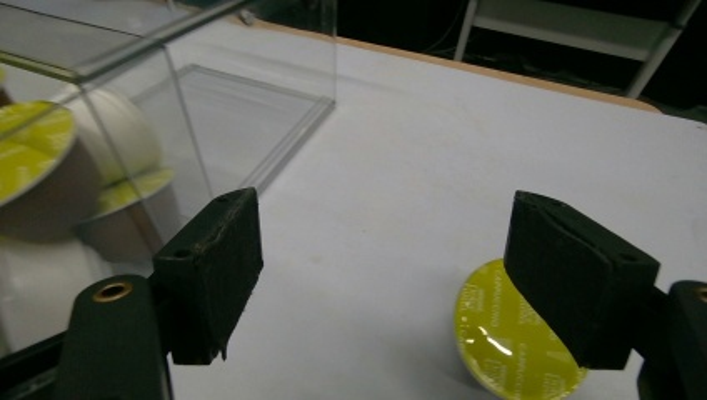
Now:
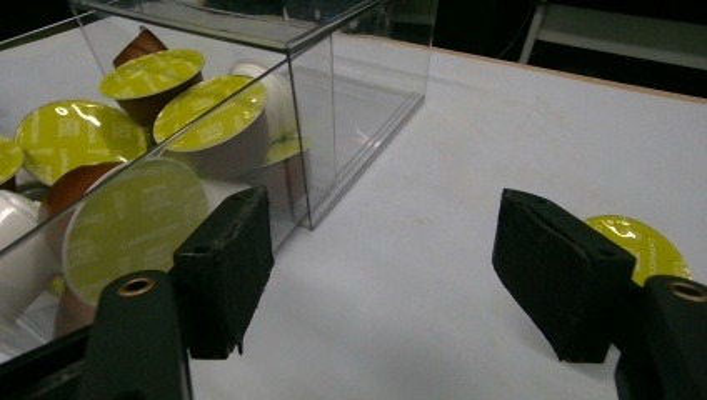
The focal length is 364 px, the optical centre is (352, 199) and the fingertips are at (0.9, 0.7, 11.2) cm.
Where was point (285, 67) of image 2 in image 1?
[85, 98]
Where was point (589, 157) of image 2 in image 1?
[505, 167]
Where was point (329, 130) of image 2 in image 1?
[196, 157]
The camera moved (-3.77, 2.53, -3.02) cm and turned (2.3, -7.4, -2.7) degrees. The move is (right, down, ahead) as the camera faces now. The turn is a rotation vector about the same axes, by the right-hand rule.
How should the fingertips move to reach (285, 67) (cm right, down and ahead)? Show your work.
Same point in image 1: (85, 98)
Lens distortion: small
With the camera's turn undone = (85, 98) rotated by (-2.3, 7.4, 2.7) degrees = (158, 111)
Parallax in x = 158 - 285 = -127 px
Pixels from centre = 158 - 352 = -194 px
Depth = (focal length × move right - pixels from centre × move ahead) / parallax = (364 × (-3.77) - (-194) × (-3.02)) / (-127) = (-1372.28 - 585.88) / (-127) = -1958.16 / (-127) = 15.4 cm
Right of the camera = (x - centre x) × depth / focal length = (285 - 352) × 15.4 / 364 = -2.8 cm
Down from the camera = (y - centre y) × depth / focal length = (67 - 199) × 15.4 / 364 = -5.6 cm
From the fingertips = (right, down, depth) - fingertips = (-2.8, -5.6, 15.4) - (0.9, 0.7, 11.2) = (-3.7, -6.3, 4.2) cm
Between the fingers? no
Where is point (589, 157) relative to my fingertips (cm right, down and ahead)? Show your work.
Same point in image 1: (505, 167)
Lens distortion: small
With the camera's turn undone = (505, 167) rotated by (-2.3, 7.4, 2.7) degrees = (564, 189)
Parallax in y = 189 - 157 = 32 px
Pixels from centre = 189 - 199 = -10 px
Depth = (focal length × move down - pixels from centre × move ahead) / parallax = (364 × 2.53 - (-10) × (-3.02)) / 32 = (920.92 - 30.2) / 32 = 890.72 / 32 = 27.8 cm
Right of the camera ≈ 18.3 cm
Down from the camera ≈ -3.3 cm
From the fingertips = (right, down, depth) - fingertips = (18.3, -3.3, 27.8) - (0.9, 0.7, 11.2) = (17.4, -4.0, 16.6) cm
Between the fingers? no
